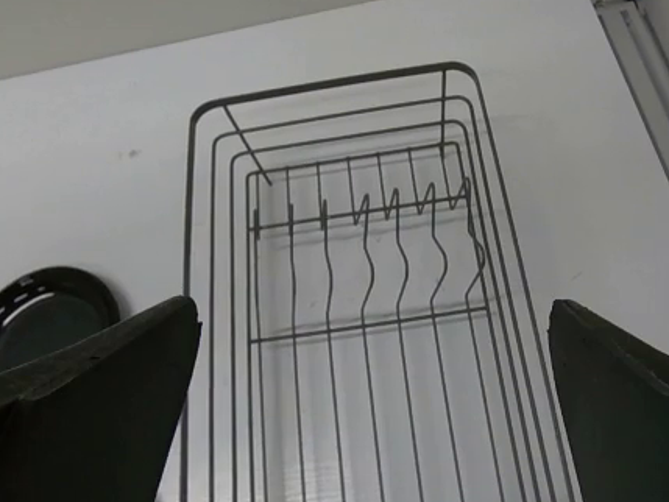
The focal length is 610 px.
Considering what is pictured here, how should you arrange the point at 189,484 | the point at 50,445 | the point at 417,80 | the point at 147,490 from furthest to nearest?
the point at 417,80 → the point at 189,484 → the point at 147,490 → the point at 50,445

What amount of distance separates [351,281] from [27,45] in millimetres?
467

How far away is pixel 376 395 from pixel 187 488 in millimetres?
171

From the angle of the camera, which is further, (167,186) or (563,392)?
(167,186)

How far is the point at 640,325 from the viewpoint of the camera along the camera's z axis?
501 mm

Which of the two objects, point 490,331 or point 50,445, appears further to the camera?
point 490,331

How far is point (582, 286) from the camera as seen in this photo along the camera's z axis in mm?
524

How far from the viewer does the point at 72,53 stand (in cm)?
72.6

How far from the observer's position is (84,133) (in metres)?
0.695

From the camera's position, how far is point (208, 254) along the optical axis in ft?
1.988

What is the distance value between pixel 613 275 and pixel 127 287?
453 mm

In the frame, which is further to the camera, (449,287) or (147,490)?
(449,287)

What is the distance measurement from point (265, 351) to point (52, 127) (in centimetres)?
37.2

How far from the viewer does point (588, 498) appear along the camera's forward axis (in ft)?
0.378

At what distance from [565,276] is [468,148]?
0.508 ft

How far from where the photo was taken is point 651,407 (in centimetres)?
8.6

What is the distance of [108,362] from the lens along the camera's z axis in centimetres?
10.9

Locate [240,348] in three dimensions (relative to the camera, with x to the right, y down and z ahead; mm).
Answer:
(-83, 87, 563)

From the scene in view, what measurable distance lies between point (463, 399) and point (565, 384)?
39.0cm

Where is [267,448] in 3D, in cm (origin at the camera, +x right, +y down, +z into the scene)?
(-5.5, 16.5, 52.3)

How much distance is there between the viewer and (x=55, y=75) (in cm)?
73.8

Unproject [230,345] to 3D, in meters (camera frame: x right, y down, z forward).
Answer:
(-0.093, 0.085, 0.565)

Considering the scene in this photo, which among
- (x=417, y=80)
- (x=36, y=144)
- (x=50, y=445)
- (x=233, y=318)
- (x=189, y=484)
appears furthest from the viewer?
(x=36, y=144)
